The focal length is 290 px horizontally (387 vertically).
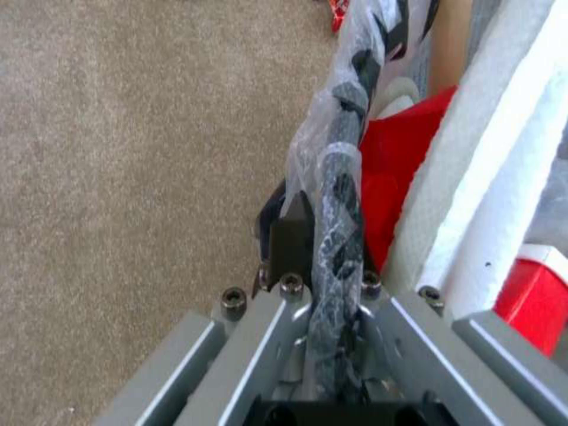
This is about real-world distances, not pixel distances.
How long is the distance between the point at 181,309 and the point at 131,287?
65 mm

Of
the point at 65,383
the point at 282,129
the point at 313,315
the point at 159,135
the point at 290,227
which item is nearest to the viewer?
the point at 313,315

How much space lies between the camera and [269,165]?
424mm

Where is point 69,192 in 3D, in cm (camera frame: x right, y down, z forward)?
(-27.1, -2.1, 36.3)

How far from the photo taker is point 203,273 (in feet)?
1.23

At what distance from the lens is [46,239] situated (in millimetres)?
347

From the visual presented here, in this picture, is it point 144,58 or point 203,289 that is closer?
point 203,289

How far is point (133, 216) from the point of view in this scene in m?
0.37

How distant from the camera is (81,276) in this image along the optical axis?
1.134 feet

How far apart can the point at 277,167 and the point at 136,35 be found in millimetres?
258

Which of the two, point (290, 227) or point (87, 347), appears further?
point (87, 347)

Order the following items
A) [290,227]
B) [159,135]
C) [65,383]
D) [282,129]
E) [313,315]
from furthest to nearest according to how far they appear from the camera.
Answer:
[282,129] → [159,135] → [65,383] → [290,227] → [313,315]

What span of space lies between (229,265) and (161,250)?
0.09 m

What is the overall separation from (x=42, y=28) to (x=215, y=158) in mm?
277

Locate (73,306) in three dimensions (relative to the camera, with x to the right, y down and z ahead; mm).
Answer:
(-248, 81, 337)

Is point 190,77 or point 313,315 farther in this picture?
point 190,77

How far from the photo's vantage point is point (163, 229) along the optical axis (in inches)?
14.83

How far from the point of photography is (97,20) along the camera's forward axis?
1.381ft

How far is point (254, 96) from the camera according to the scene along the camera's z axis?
44.4 centimetres

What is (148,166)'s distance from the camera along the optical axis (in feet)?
1.28

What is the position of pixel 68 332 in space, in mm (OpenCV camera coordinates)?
(-248, 102, 331)

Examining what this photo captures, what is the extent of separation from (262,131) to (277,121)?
27mm

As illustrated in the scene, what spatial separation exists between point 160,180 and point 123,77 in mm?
130
